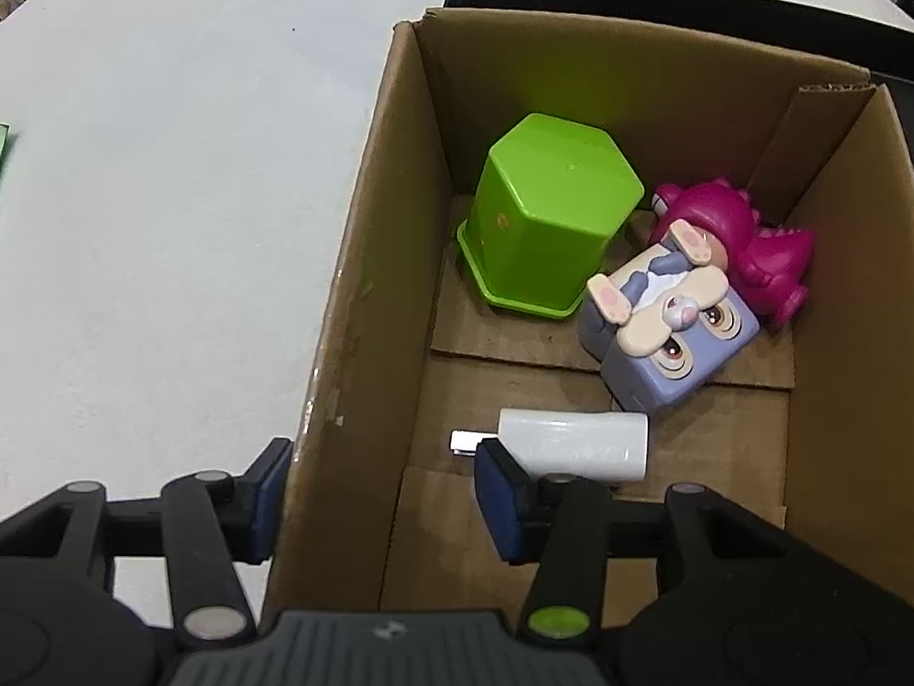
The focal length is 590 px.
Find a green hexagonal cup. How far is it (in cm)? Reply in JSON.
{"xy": [558, 189], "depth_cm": 16.1}
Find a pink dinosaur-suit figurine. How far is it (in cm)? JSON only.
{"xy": [763, 260], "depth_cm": 16.1}
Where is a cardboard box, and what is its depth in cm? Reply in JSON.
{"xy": [820, 427], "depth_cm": 14.2}
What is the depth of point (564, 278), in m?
0.176
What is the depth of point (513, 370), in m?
0.200
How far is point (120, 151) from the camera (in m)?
0.312
